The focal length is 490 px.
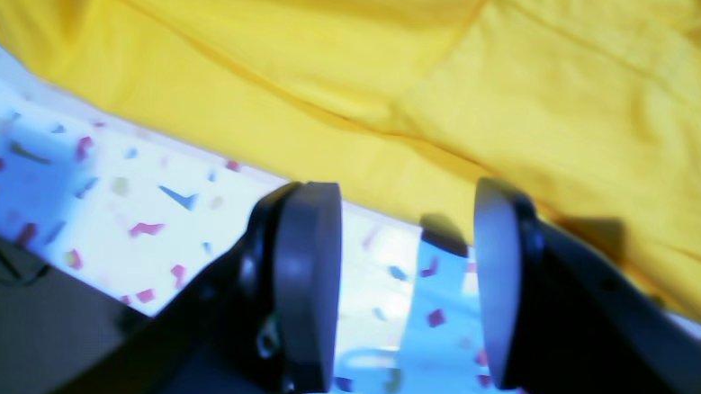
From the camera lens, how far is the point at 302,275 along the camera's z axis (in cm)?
8.7

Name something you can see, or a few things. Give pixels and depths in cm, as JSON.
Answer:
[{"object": "T-shirt", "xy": [545, 62], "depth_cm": 22.6}]

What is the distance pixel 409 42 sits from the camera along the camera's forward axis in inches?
9.99

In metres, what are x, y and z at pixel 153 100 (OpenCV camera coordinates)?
(-0.111, -0.054, 0.297)

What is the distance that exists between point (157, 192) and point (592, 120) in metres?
0.232

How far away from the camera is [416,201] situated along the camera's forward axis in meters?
0.252

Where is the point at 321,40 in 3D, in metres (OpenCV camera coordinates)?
(-0.014, -0.082, 0.268)

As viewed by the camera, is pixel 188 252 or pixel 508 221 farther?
pixel 188 252

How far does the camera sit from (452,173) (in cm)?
24.9

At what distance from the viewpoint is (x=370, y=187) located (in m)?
0.258

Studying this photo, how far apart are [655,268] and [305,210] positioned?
0.170 meters

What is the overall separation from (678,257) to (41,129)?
34.9cm

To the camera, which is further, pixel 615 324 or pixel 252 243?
pixel 252 243

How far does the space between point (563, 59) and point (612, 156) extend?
5.2 cm

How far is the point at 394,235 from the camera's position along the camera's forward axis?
0.251 metres

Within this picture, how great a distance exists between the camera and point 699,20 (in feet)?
0.704

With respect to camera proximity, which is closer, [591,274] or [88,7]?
[591,274]

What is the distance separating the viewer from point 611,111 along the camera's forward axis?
0.706 ft
